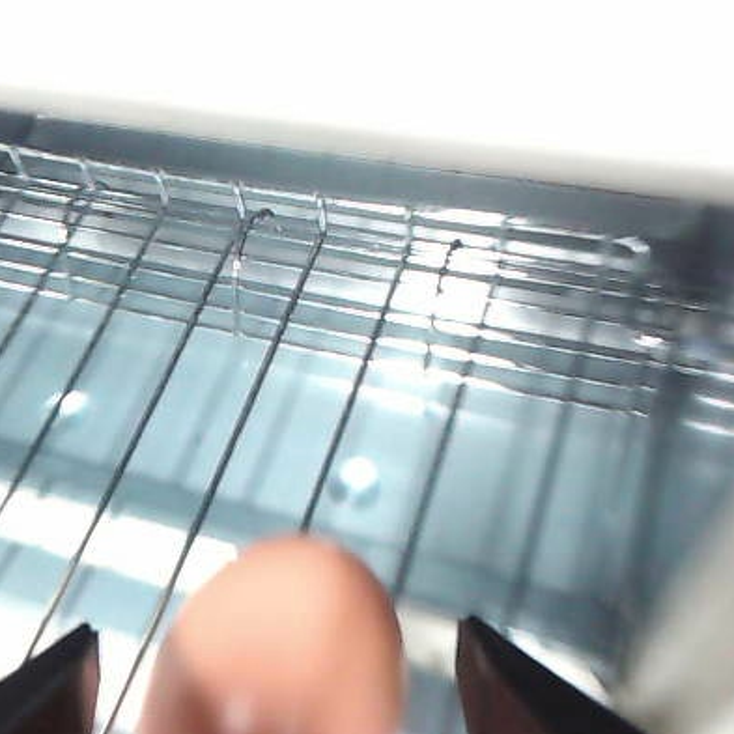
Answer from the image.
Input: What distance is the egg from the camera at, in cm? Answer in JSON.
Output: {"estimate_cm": 13.0}
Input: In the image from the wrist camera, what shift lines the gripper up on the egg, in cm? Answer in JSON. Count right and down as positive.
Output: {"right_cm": -0.2, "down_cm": 1.3}
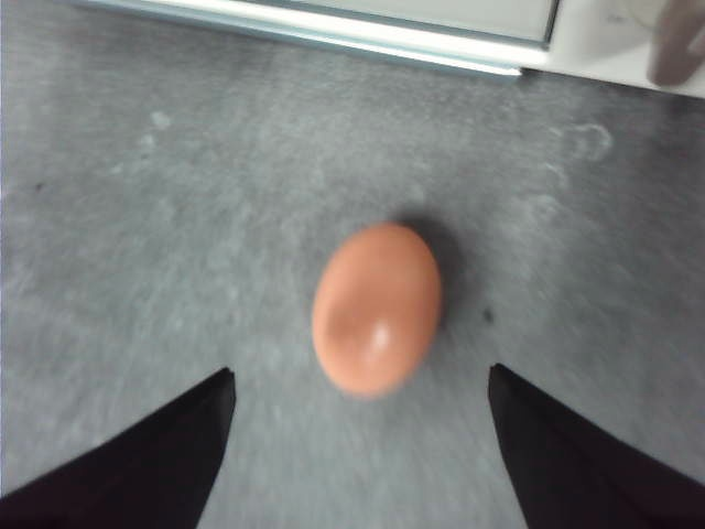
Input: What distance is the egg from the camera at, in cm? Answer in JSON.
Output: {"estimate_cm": 16.2}
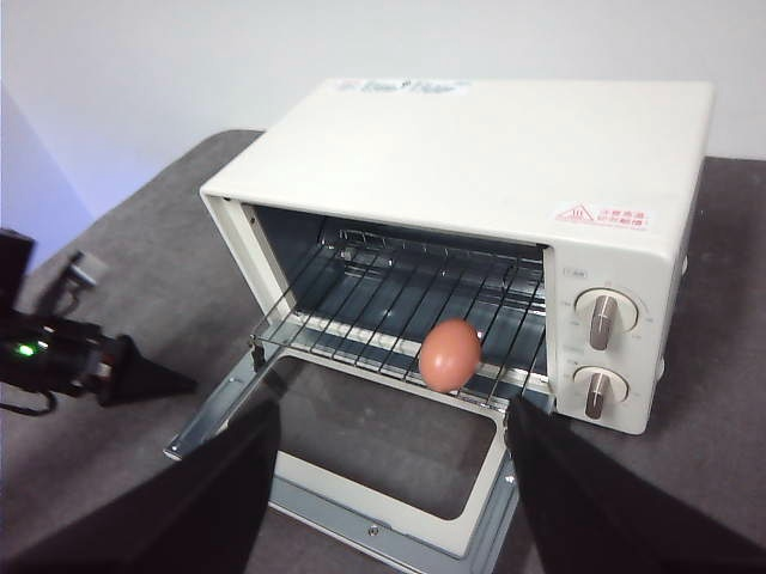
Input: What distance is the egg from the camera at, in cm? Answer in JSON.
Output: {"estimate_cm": 39.9}
